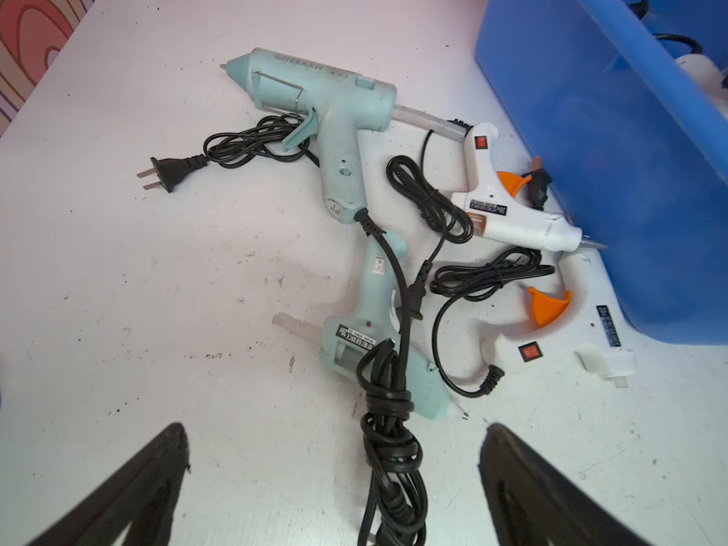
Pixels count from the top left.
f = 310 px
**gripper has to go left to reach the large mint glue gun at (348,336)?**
No

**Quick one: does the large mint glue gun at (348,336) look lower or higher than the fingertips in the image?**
In the image, the large mint glue gun at (348,336) appears higher than the fingertips.

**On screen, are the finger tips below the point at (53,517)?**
No.

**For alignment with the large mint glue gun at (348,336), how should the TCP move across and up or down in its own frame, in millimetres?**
The gripper should go 11 millimetres to the right and 50 millimetres down.

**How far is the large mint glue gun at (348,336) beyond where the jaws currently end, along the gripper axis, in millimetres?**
111 millimetres ahead.

